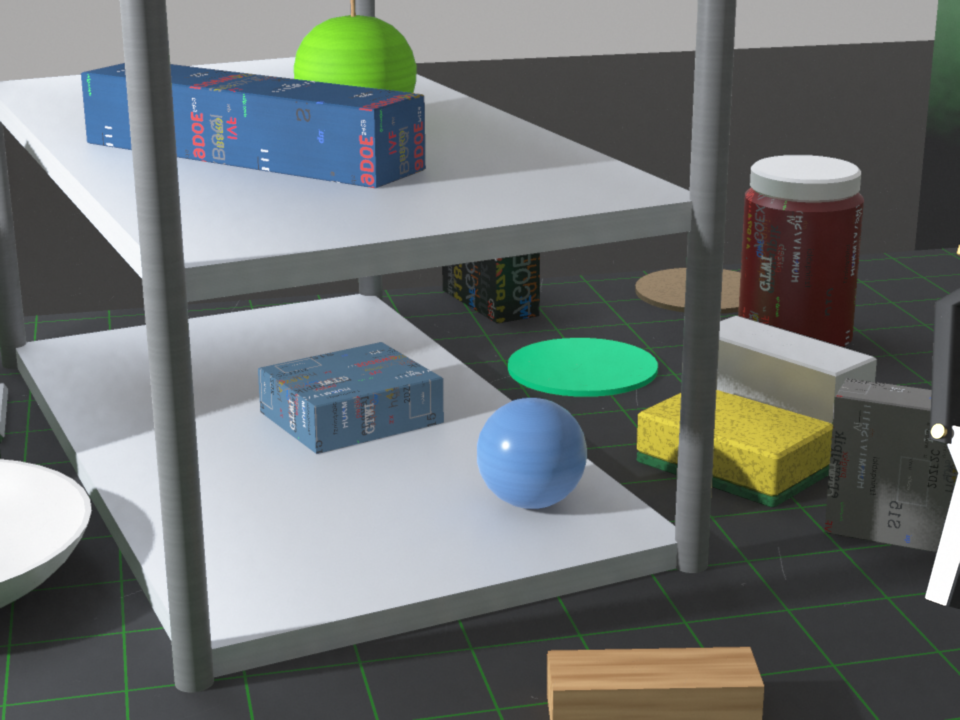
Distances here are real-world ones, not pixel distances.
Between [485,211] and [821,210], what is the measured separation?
38.6cm

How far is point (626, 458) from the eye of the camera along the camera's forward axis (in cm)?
93.0

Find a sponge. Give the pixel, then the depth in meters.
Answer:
[745, 447], 0.870 meters

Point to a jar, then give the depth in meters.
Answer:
(802, 246), 1.049 meters

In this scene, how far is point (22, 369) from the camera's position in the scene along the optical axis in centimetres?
105.1

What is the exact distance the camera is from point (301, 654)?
2.385 feet

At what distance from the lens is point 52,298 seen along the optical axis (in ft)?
10.287

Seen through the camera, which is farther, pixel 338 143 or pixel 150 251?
pixel 338 143

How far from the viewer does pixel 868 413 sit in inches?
31.85

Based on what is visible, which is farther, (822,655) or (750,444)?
(750,444)

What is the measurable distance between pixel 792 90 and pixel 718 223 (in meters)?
4.442

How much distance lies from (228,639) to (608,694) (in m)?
0.172

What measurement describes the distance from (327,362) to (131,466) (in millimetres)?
134

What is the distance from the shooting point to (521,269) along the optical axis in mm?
1144

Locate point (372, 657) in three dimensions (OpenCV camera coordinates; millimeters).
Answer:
(-48, 133, 727)

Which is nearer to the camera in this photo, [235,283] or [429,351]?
[235,283]

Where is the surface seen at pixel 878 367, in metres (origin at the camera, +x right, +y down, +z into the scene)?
(0.262, 0.005, 1.066)

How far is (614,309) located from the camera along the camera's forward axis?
1.179m

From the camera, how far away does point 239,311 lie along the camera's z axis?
1.178 metres
